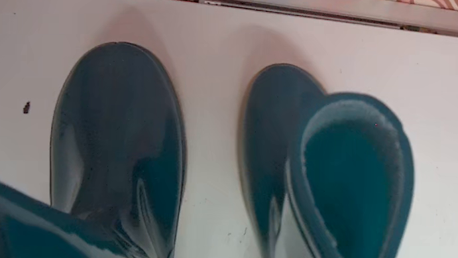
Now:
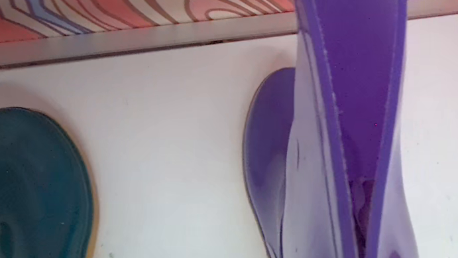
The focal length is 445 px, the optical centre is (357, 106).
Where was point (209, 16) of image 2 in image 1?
[413, 1]
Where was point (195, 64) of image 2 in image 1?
[403, 48]
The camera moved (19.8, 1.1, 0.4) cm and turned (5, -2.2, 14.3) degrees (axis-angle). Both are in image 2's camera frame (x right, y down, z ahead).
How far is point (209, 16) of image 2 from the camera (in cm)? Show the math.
In image 1: (413, 1)
Lens distortion: small, but non-square pixels can throw off triangulation
Depth by eye: about 44.1 cm
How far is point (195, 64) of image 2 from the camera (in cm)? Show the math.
In image 1: (403, 48)
Lens distortion: small
Corrected for the turn = (403, 48) rotated by (-5, 2.2, -14.3) degrees = (409, 75)
Shift in x = 409 - 195 = 214 px
Pixels from centre = 409 - 357 = 52 px
Depth = (focal length * move right - pixels from centre * move ahead) / shift = (445 * 19.8 - 52 * 0.4) / 214 = (8811 - 20.8) / 214 = 8790.2 / 214 = 41.1 cm
